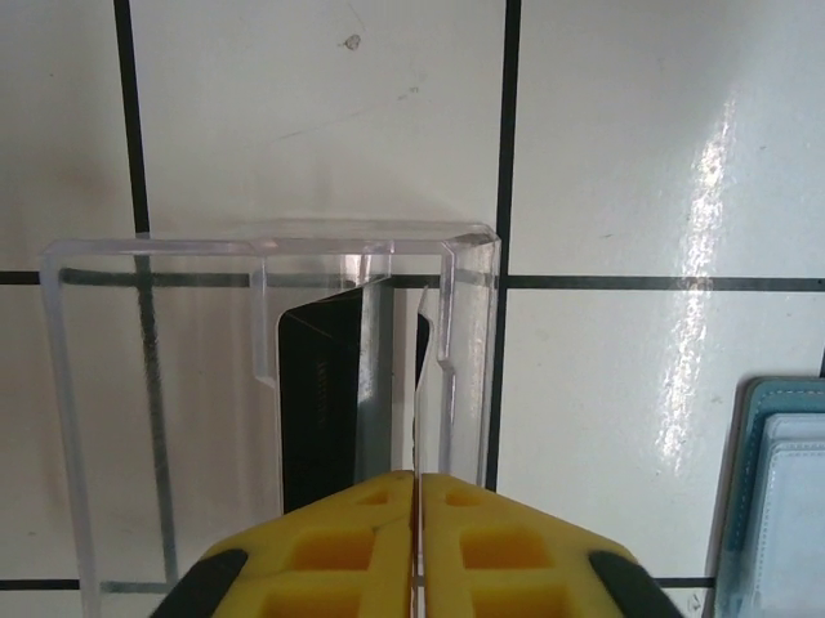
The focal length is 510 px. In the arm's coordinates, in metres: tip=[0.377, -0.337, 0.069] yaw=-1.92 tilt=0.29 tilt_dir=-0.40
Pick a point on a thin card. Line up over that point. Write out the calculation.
Thin card: pixel (415, 386)
Where the gripper would land: (413, 397)
Offset right in the picture ≈ 0.001 m
Offset up in the picture ≈ 0.004 m
Picture right, in the arm's axes = (cos(yaw), sin(yaw)) = (cos(-1.92), sin(-1.92)) = (-0.342, -0.940)
Picture up, in the arm's axes = (-sin(yaw), cos(yaw)) = (0.940, -0.342)
Move = offset right × picture right + offset up × picture up = 0.001 × (-0.342, -0.940) + 0.004 × (0.940, -0.342) = (0.003, -0.002) m
Goal = tip + move = (0.377, -0.337) + (0.003, -0.002) = (0.380, -0.339) m
Distance to move = √(0.003² + (-0.002)²) = 0.004 m
Lined up before the move (within 0.02 m)? 0.004 < 0.02, so yes
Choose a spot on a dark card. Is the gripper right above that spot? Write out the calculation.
Dark card: pixel (329, 399)
Where the gripper would land: (413, 397)
Offset right in the picture ≈ -0.018 m
Offset up in the picture ≈ 0.015 m
Picture right, in the arm's axes = (cos(yaw), sin(yaw)) = (cos(-1.92), sin(-1.92)) = (-0.342, -0.940)
Picture up, in the arm's axes = (-sin(yaw), cos(yaw)) = (0.940, -0.342)
Move = offset right × picture right + offset up × picture up = -0.018 × (-0.342, -0.940) + 0.015 × (0.940, -0.342) = (0.020, 0.012) m
Goal = tip + move = (0.377, -0.337) + (0.020, 0.012) = (0.397, -0.325) m
Distance to move = √(0.020² + 0.012²) = 0.023 m
Lined up (within 0.02 m)? 0.023 ≥ 0.02, so no
